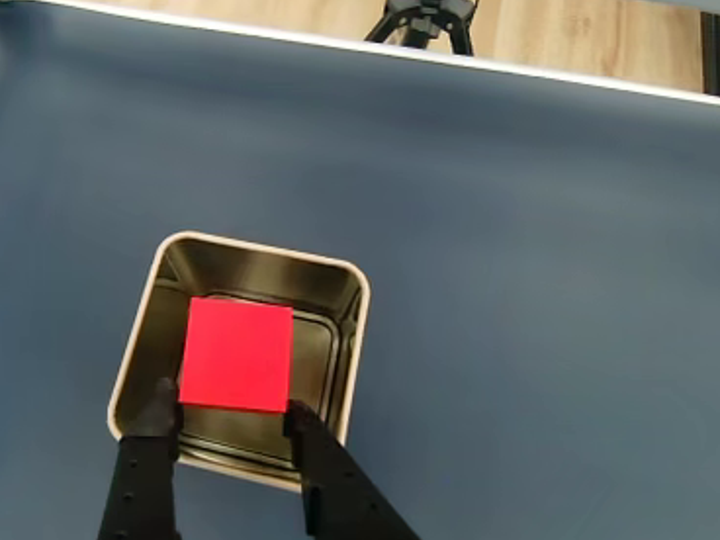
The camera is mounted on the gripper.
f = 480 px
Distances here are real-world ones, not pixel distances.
Calculate the distance from the spot at pixel (57, 114) to the spot at pixel (83, 63).
=> Around 35 millimetres.
Is the spot at pixel (71, 333) located more distant from the camera compared to the spot at pixel (83, 63)? Reply YES or NO.
=> NO.
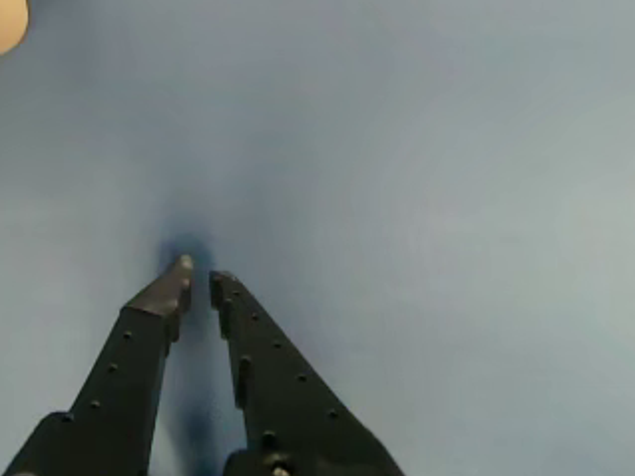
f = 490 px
Calculate the distance from the spot at pixel (267, 220) to the spot at pixel (257, 273).
=> Around 17 millimetres.
Is the spot at pixel (578, 359) located more distant from the camera compared to the spot at pixel (40, 142)? Reply YES or NO.
=> YES.
